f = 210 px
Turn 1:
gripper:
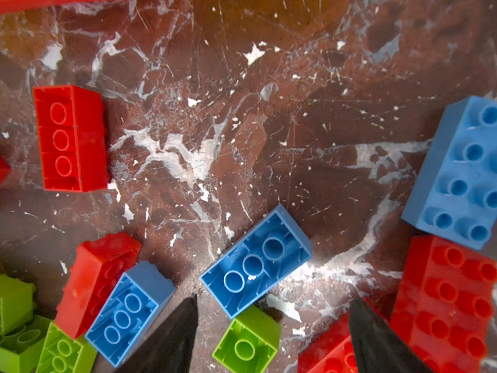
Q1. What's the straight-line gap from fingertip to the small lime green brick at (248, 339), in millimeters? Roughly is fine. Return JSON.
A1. {"result_mm": 55}

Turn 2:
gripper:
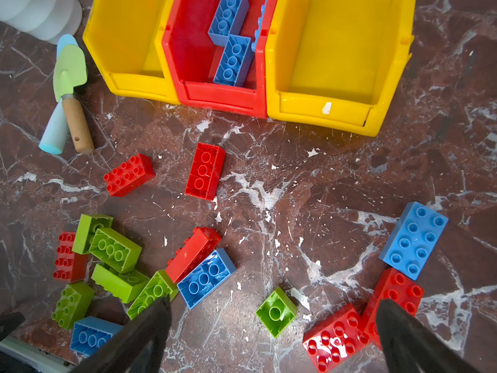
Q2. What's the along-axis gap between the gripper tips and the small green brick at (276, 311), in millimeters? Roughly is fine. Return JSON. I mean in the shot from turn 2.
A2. {"result_mm": 84}

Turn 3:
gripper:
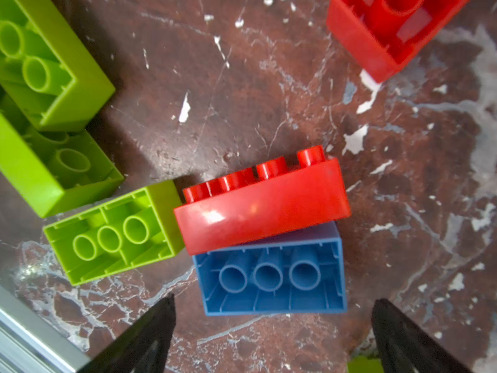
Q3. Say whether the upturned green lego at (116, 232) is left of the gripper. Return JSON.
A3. {"result": true}

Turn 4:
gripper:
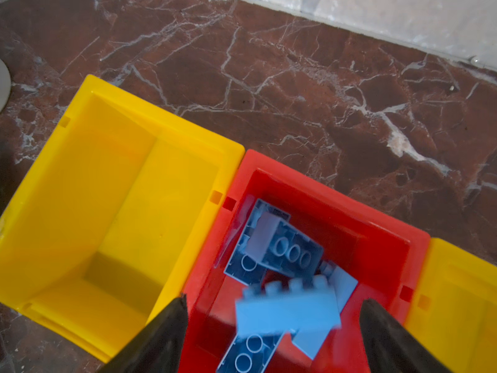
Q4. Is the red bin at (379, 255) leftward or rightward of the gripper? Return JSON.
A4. {"result": "right"}

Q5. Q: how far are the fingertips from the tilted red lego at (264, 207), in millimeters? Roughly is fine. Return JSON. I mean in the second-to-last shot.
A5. {"result_mm": 48}

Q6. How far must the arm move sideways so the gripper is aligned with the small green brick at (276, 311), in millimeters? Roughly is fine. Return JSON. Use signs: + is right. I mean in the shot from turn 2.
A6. {"right_mm": 8}

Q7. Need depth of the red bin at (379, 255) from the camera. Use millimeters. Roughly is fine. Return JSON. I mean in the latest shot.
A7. {"result_mm": 148}

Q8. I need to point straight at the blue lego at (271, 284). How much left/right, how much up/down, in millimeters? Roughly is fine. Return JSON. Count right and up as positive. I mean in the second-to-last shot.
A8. {"right_mm": 1, "up_mm": 8}

